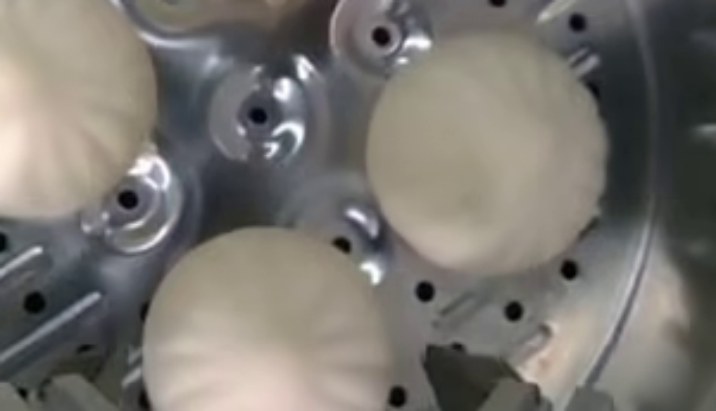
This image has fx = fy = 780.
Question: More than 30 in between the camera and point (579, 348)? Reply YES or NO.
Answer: NO

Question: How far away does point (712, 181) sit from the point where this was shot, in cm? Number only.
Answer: 25.3

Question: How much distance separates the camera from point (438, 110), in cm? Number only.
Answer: 23.3

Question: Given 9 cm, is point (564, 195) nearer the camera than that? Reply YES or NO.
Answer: NO

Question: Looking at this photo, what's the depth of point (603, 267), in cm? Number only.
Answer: 28.3

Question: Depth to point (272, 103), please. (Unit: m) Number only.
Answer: 0.263

